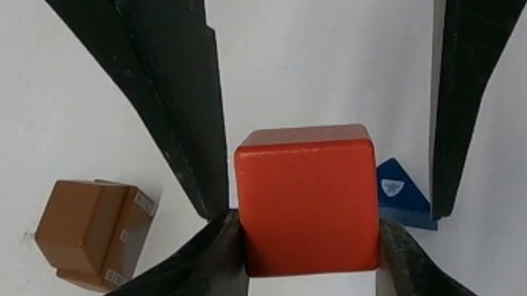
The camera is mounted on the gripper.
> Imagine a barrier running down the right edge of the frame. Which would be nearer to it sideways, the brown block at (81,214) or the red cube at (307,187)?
The red cube
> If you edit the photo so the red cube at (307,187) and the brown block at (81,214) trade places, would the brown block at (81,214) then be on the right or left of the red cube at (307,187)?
Right
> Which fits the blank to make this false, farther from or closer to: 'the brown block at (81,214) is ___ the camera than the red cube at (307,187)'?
Closer to
